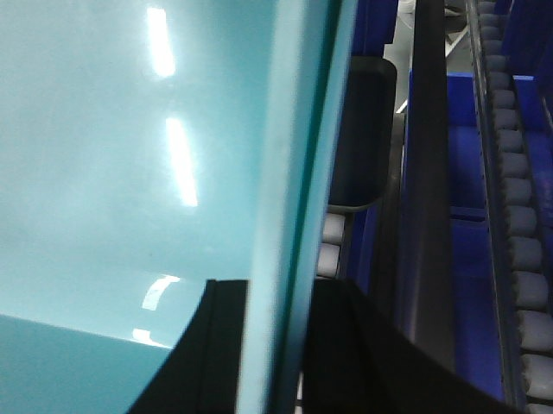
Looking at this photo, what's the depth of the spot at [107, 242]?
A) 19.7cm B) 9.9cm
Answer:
A
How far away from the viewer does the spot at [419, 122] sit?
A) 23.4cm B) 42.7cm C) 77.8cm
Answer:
B
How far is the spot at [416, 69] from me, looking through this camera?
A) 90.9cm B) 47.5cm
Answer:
B
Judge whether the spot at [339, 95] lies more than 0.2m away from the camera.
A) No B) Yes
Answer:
A
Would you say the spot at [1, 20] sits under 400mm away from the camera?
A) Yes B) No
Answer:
A
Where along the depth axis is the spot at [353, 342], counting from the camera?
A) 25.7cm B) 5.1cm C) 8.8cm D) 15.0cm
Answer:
C
